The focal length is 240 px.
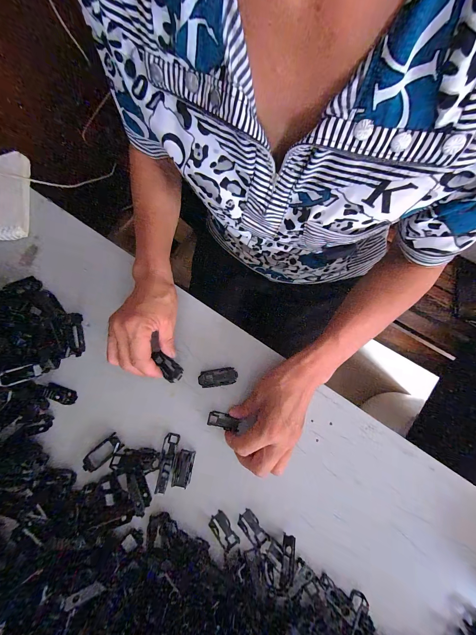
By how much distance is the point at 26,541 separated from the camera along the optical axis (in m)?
0.28

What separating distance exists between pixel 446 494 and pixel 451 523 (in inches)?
1.18

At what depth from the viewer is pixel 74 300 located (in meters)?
0.36

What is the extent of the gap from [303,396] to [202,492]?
175 mm

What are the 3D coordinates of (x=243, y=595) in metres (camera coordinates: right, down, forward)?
(0.006, 0.301, 0.263)

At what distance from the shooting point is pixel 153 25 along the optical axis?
0.17 metres

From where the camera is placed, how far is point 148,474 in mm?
300

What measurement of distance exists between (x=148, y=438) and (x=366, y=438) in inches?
10.99

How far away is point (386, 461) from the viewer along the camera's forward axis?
304mm

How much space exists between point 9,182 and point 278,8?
1.536ft

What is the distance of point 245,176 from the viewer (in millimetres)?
234

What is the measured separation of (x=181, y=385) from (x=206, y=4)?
338 millimetres

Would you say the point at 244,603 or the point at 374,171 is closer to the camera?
the point at 374,171

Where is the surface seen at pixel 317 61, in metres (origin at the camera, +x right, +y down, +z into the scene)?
(0.049, -0.159, 0.151)

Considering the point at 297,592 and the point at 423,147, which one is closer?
the point at 423,147

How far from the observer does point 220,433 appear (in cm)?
31.7

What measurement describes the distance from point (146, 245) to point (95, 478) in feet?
0.99

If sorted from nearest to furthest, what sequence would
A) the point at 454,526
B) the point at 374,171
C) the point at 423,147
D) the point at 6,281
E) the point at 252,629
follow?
1. the point at 423,147
2. the point at 374,171
3. the point at 252,629
4. the point at 454,526
5. the point at 6,281

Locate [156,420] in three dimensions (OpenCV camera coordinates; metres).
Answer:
(-0.108, 0.136, 0.322)

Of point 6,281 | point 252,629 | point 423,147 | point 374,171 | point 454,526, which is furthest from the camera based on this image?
point 6,281

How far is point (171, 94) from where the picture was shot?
20.1 cm

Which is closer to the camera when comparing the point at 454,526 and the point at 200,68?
the point at 200,68

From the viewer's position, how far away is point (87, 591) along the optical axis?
0.868 ft
